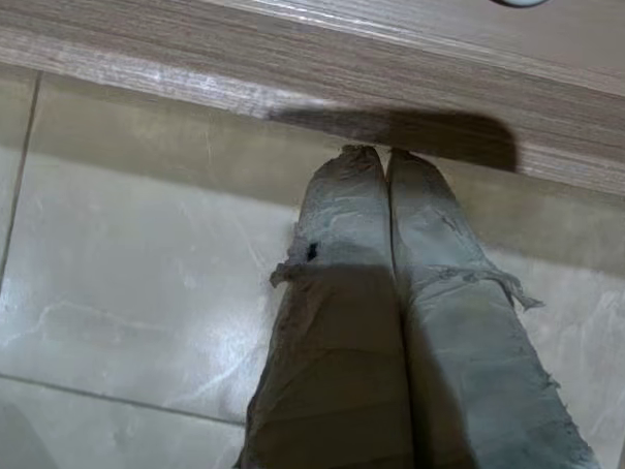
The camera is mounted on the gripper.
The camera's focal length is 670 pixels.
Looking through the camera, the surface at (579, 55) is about 298mm away.
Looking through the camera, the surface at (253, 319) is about 573mm away.
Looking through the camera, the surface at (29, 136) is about 550mm away.
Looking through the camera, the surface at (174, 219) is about 559mm away.
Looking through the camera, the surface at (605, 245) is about 577mm away.
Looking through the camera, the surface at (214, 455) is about 585mm away.
